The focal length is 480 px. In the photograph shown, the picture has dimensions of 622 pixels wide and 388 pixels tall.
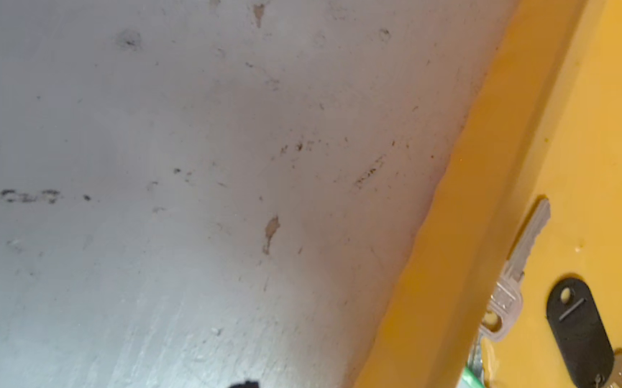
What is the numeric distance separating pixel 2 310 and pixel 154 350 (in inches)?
1.43

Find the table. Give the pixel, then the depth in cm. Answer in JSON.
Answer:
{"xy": [48, 90], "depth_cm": 14.4}

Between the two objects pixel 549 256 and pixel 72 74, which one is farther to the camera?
pixel 549 256

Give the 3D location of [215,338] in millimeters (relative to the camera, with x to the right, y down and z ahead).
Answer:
(-25, 39, 159)

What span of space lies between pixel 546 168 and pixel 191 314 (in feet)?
0.427

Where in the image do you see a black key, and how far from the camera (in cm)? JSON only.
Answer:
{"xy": [579, 337], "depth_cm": 18.2}

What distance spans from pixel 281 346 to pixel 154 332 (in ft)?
0.116

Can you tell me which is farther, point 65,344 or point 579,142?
point 579,142

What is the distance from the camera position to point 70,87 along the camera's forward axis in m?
0.144

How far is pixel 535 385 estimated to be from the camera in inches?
7.21

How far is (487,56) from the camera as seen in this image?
0.165 m

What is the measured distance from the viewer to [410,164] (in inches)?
6.46

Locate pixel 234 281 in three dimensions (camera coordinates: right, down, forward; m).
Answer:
(-0.021, 0.024, 0.158)

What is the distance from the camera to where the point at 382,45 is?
15.7 cm

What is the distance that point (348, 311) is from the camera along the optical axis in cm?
16.6

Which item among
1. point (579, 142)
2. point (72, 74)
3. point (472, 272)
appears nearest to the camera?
point (472, 272)

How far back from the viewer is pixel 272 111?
0.154 meters

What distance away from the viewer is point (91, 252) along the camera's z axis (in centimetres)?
15.0
